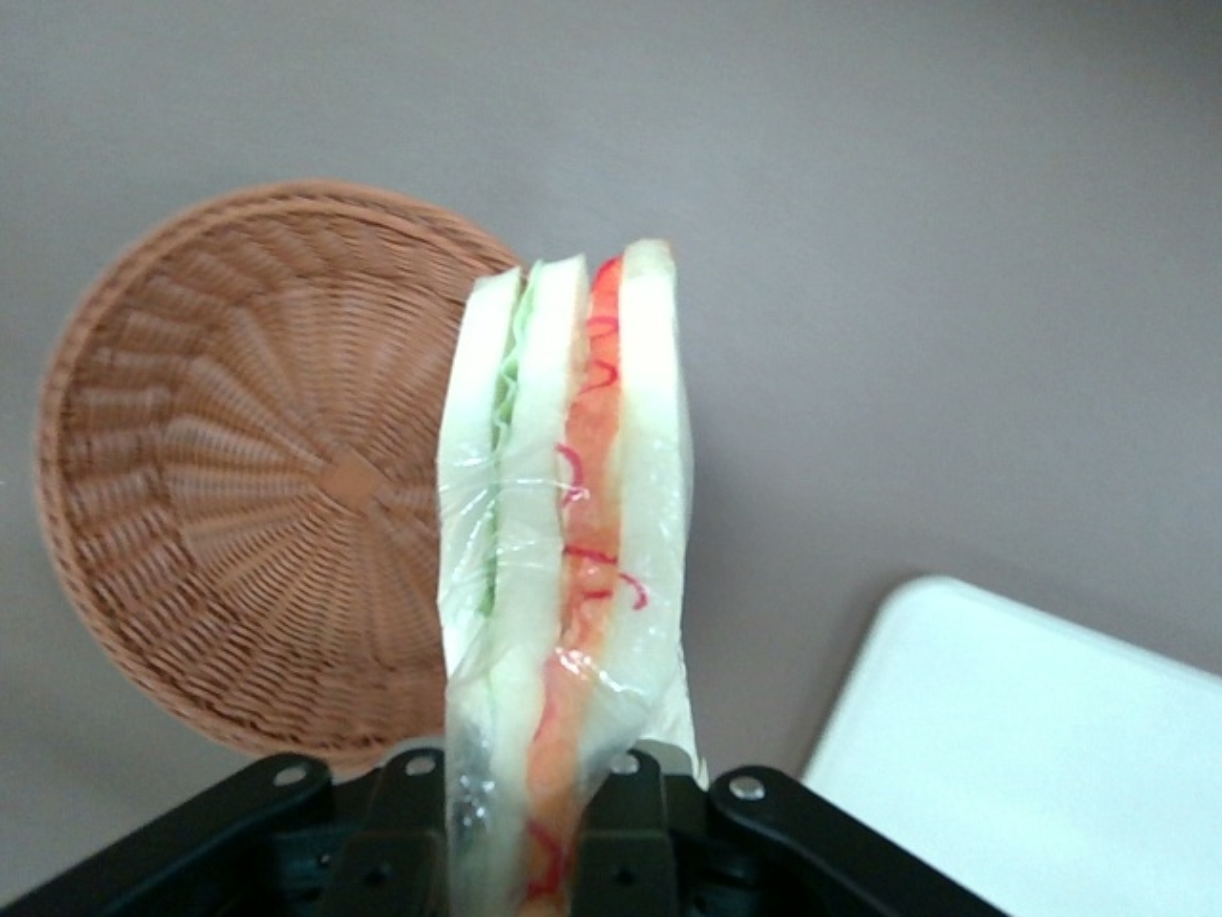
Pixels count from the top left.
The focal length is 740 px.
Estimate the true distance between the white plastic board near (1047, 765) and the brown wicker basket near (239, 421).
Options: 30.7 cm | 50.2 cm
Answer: 50.2 cm
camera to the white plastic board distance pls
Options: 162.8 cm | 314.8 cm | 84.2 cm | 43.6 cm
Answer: 43.6 cm
